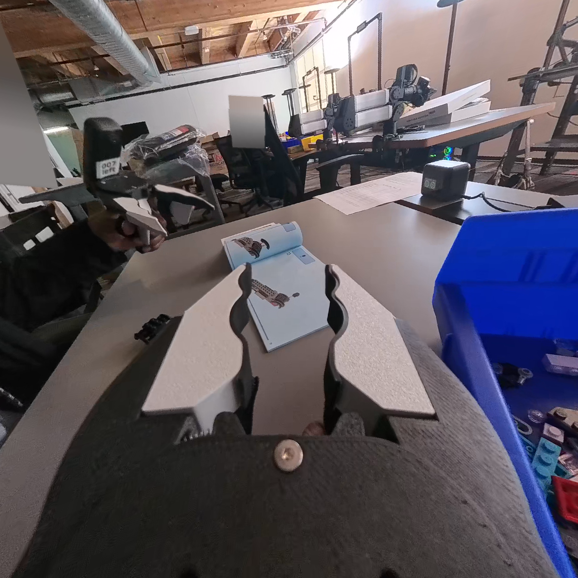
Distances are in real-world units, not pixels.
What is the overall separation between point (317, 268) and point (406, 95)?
1.277 m

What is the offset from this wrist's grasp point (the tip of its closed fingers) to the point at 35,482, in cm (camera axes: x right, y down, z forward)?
(-18.8, 15.9, 2.8)

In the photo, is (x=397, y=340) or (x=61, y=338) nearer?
(x=397, y=340)

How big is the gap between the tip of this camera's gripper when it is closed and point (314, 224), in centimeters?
37.0

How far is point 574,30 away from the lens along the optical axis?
2.086 m

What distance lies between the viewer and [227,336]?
0.084 m

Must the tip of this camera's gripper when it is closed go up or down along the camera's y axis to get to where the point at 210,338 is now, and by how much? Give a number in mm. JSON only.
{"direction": "down", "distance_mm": 32}

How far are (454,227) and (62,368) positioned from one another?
55.9 cm

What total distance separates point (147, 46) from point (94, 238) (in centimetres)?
707.9

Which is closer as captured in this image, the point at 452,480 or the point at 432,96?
the point at 452,480

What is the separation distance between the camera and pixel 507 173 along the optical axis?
97.25 inches

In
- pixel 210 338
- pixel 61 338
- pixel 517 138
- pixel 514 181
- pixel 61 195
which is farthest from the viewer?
pixel 517 138

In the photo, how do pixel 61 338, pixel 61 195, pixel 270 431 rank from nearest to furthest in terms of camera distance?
pixel 270 431 → pixel 61 338 → pixel 61 195

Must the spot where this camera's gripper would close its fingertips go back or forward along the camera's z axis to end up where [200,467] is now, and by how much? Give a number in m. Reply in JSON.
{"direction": "back", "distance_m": 0.105}

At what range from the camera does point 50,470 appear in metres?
0.186

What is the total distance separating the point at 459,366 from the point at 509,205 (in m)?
0.407

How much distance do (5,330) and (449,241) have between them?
22.07 inches

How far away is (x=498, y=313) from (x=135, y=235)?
1.554ft

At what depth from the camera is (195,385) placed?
68 millimetres

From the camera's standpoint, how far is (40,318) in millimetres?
341

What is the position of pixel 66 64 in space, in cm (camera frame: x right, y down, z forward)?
(-446.2, -449.2, 486.0)

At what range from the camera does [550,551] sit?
0.078 m

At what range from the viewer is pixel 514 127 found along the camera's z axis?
1147mm

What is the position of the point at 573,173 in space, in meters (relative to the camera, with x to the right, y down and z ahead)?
(2.973, -1.206, 2.533)

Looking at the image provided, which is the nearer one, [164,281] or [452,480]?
[452,480]

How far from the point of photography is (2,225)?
1.496m

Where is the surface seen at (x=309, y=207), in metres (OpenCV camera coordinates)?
(0.052, -0.203, 0.601)
